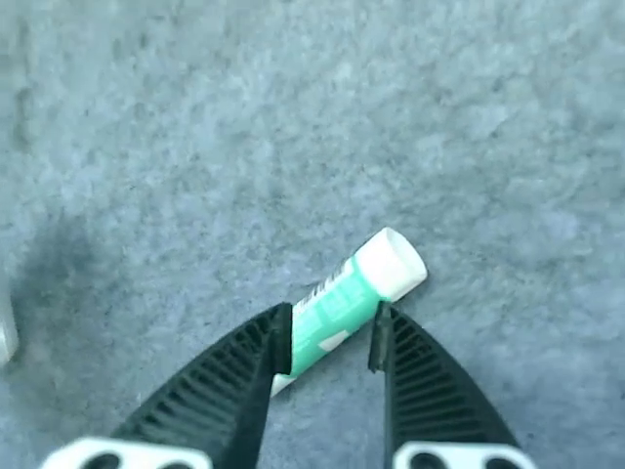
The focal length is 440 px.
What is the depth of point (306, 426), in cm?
17.6
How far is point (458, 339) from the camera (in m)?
0.15
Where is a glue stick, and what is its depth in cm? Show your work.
Location: (356, 293)
Edges: (316, 287), (352, 332)
Size in the image = √((352 - 316)² + (332 - 287)²) = 58 px
Actual size ≈ 1.9 cm
Distance = focal length × actual size / size in the image = 440 × 1.9 / 58 = 14.4 cm
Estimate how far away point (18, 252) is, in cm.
22.8
